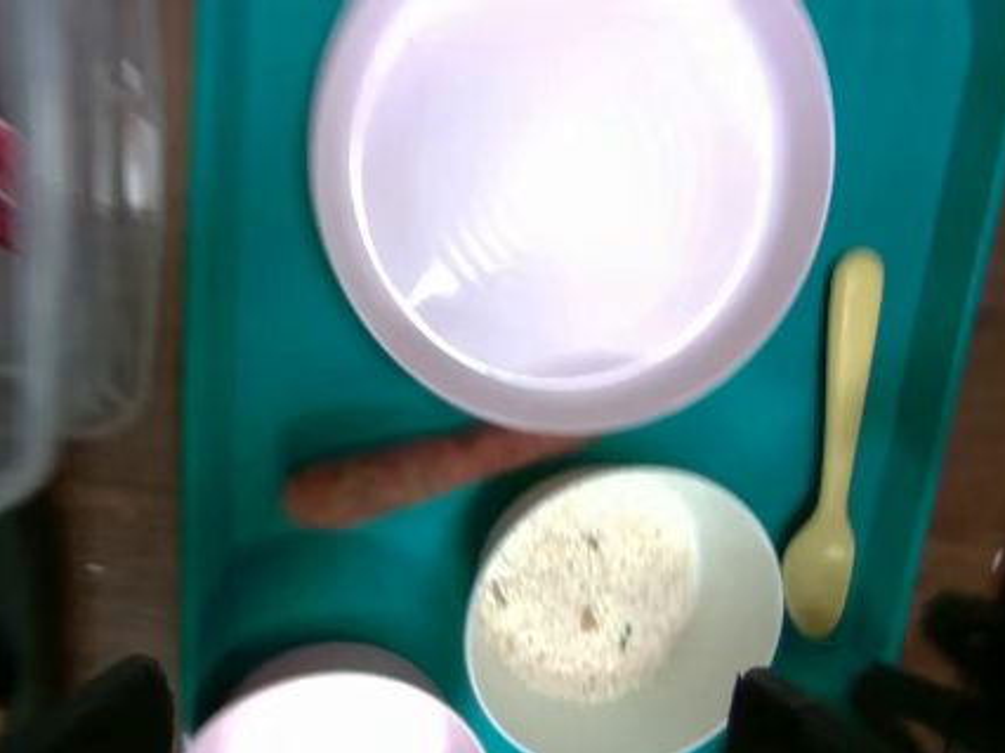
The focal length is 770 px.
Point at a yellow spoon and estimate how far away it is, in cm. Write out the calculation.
Position in the image: (819, 553)
Edges: (810, 635), (853, 251)
Apparent span = √((853 − 810)² + (635 − 251)²) = 386 px
True span ≈ 16.1 cm
Depth = focal length × true span / apparent span = 770 × 16.1 / 386 = 32.1 cm
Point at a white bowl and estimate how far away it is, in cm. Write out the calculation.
Position in the image: (621, 735)
Edges: (468, 620), (782, 620)
Apparent span = 782 − 468 = 314 px
True span ≈ 12.4 cm
Depth = focal length × true span / apparent span = 770 × 12.4 / 314 = 30.4 cm
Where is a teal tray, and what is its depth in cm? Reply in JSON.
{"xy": [300, 393], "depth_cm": 28.9}
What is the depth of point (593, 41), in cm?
27.2
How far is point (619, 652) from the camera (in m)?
0.31
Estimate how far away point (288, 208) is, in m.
0.28
